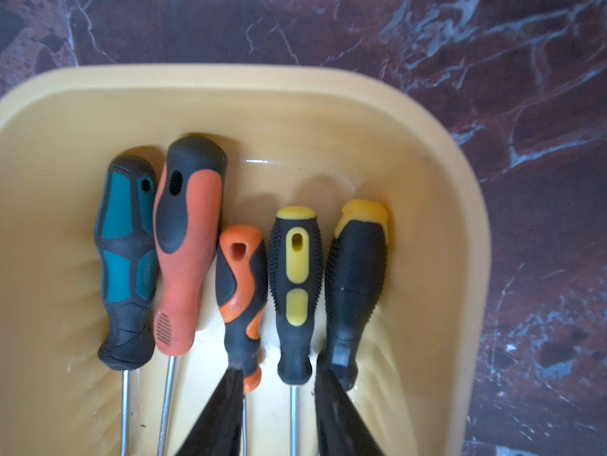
(1) Give an estimate of the distance between pixel 315,180 and pixel 471,312. Measure in mm. Digits only.
Solution: 83
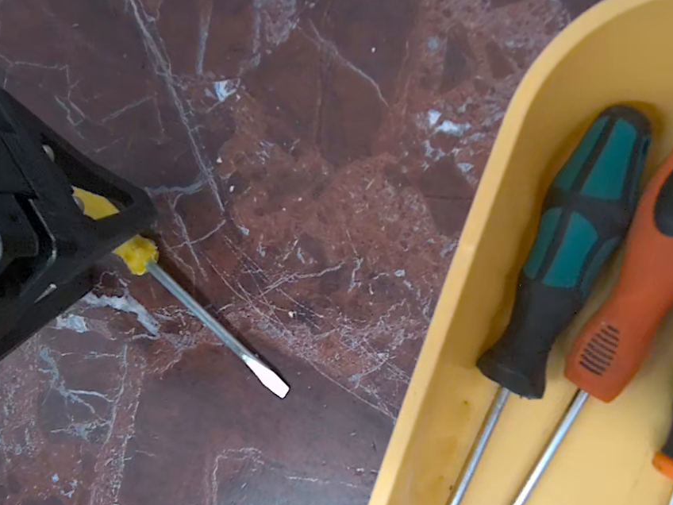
(2) Give an estimate of the distance between pixel 360,430 and pixel 248,131. Measure in mm. Digits only.
Solution: 143
